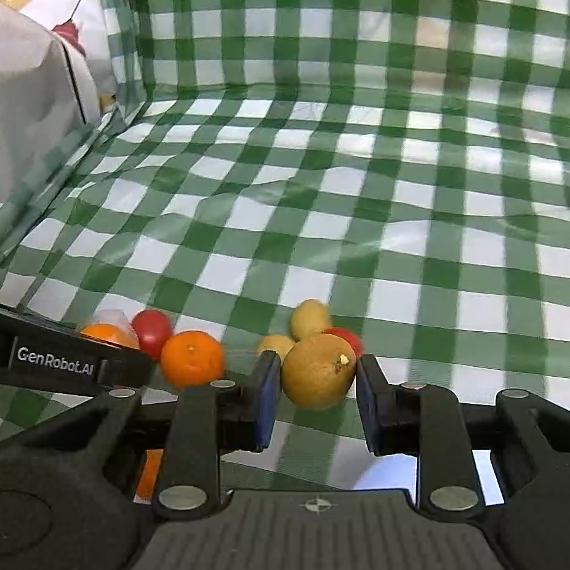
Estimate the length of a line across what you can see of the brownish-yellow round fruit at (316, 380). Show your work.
Real size ≈ 2.3 cm
Edges: (313, 409), (323, 334)
Size in pixels = sqrt((323 - 313)^2 + (409 - 334)^2) = 76 px
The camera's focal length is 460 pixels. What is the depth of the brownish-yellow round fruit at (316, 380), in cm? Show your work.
Depth = focal length * real size / size in pixels = 460 * 2.3 / 76 = 13.9 cm
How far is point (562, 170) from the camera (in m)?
0.387
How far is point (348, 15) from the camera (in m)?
0.431
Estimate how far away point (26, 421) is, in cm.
23.7
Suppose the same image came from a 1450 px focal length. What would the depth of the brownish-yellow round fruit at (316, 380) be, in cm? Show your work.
Depth = focal length * real size / size in pixels = 1450 * 2.3 / 76 = 43.9 cm
